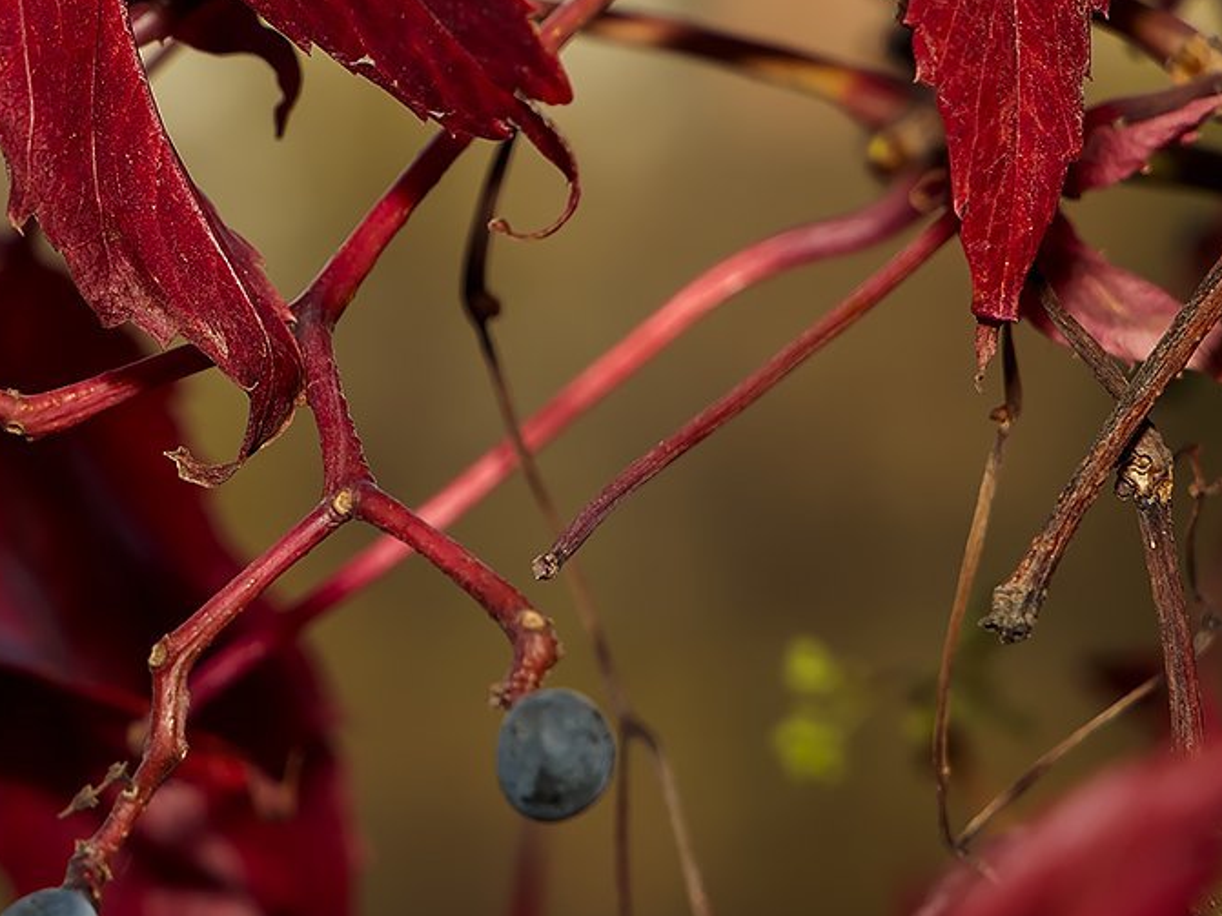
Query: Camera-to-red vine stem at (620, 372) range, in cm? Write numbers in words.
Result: thirty-one centimetres
